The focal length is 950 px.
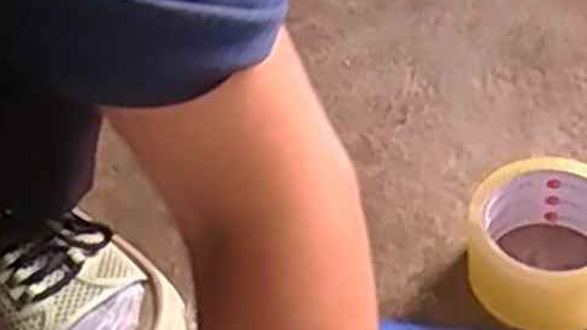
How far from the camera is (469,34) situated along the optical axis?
721 mm

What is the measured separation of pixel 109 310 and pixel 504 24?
38.3 centimetres

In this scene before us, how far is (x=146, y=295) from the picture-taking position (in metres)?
0.560

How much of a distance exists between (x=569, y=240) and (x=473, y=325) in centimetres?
8.6

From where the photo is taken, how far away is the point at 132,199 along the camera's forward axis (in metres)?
0.662

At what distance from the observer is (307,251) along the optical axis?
0.275 m

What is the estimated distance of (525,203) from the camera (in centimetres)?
58.6

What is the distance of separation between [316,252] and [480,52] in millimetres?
466

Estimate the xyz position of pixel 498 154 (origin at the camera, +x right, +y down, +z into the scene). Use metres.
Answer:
(0.140, -0.007, 0.641)

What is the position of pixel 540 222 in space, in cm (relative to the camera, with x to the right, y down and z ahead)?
(15.6, 3.6, 59.3)

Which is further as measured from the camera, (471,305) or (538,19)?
(538,19)

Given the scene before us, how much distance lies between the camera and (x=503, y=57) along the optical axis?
0.707 m

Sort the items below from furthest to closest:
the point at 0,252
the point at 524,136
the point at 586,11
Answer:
the point at 586,11, the point at 524,136, the point at 0,252

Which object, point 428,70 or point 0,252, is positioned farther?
point 428,70

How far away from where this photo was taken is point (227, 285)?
29.1 cm

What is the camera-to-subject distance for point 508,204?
592 millimetres

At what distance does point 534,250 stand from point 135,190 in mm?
271

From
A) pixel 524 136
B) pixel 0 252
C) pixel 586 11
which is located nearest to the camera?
pixel 0 252

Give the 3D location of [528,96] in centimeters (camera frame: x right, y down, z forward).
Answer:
(16.9, -4.9, 67.6)

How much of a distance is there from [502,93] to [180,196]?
0.435 metres

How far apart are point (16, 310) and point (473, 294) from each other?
0.857 ft

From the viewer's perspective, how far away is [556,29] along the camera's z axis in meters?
0.722
